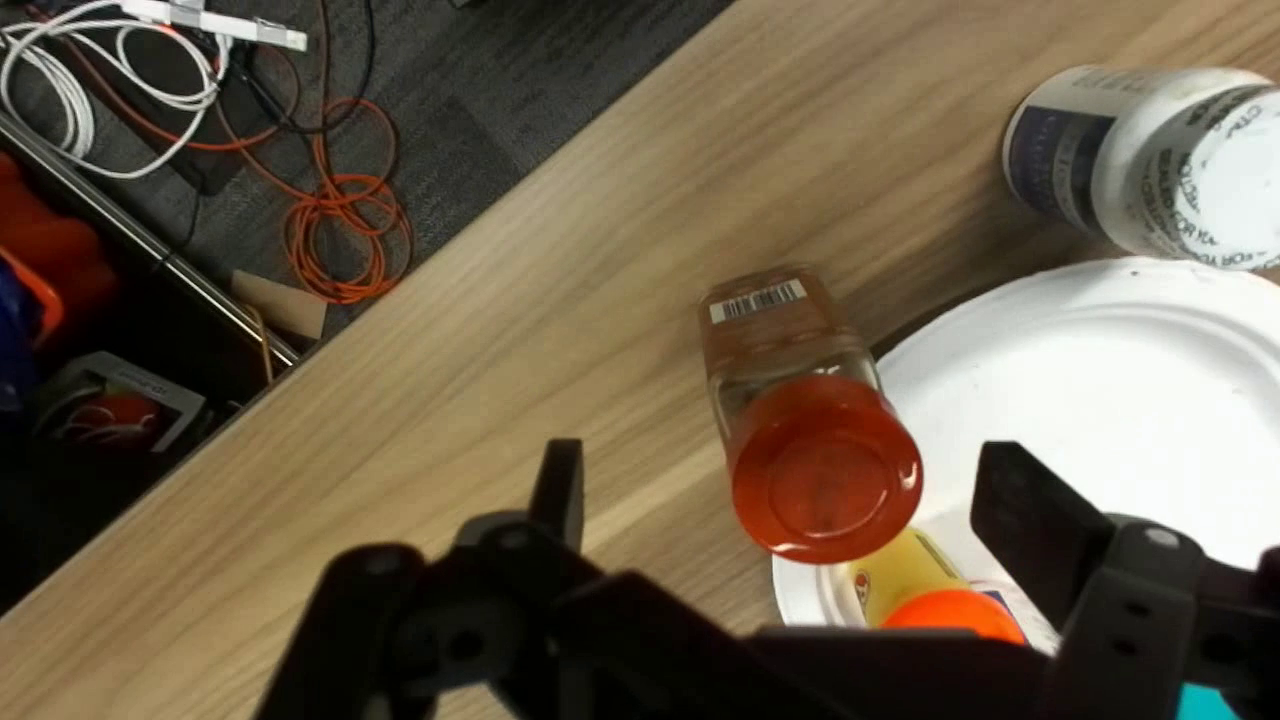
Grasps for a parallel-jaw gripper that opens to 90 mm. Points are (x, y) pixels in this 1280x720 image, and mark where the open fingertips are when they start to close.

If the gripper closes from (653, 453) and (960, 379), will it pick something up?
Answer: Yes

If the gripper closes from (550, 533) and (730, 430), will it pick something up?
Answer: No

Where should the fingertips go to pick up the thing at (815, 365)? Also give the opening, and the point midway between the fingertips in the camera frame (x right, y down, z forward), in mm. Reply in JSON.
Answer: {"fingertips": [[687, 463], [928, 382]], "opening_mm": 66, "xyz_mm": [42, 16, 193]}

